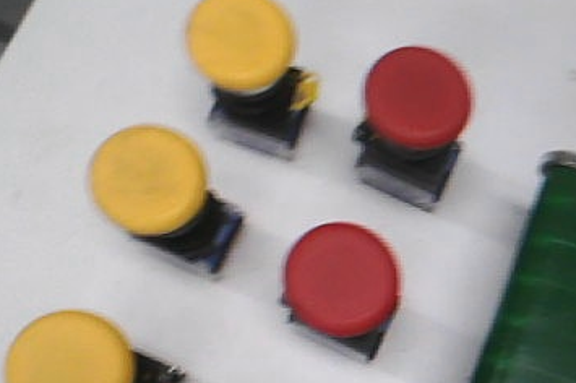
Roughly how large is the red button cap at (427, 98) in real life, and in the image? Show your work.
Actual size ~ 3.6 cm
Endpoints: (365, 98), (471, 98)
Apparent size = 471 - 365 = 106 px
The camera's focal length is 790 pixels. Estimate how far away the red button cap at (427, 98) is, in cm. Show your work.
Depth = focal length * actual size / apparent size = 790 * 3.6 / 106 = 26.8 cm
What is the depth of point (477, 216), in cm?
34.2
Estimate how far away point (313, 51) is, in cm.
35.4
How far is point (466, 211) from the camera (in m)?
0.34
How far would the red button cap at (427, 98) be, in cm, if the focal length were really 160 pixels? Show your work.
Depth = focal length * actual size / apparent size = 160 * 3.6 / 106 = 5.4 cm
